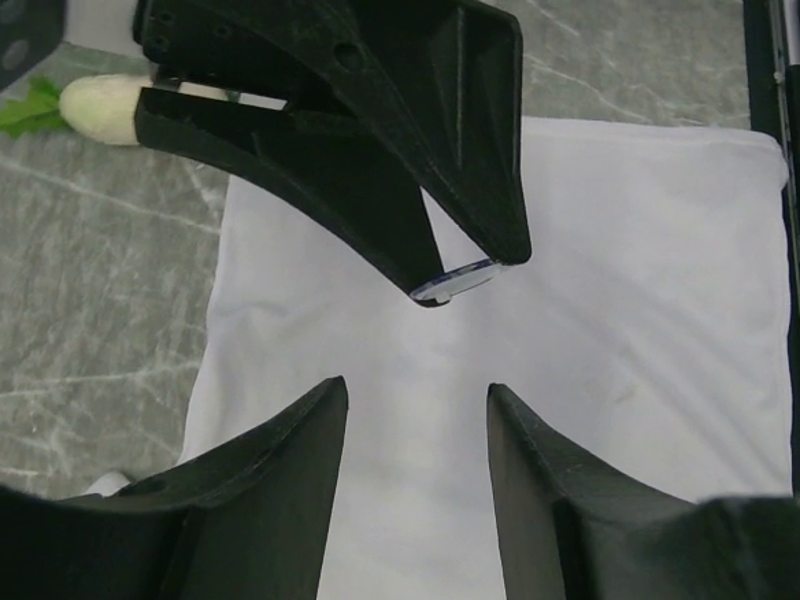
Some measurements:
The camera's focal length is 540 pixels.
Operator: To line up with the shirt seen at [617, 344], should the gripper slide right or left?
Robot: right
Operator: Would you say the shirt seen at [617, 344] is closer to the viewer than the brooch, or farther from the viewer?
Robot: farther
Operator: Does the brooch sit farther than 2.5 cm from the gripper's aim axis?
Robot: no
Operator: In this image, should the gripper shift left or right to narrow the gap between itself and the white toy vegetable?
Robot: left
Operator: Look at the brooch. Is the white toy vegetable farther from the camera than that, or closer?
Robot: farther
